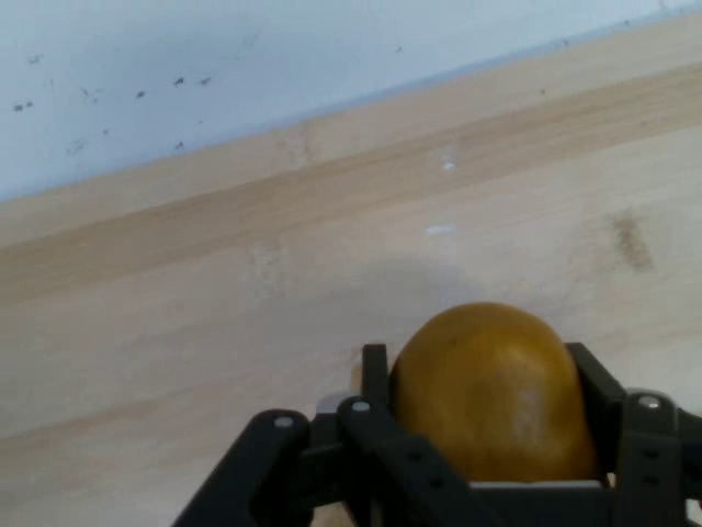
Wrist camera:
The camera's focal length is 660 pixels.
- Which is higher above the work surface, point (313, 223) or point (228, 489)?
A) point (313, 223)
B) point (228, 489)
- B
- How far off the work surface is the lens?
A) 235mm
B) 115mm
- A
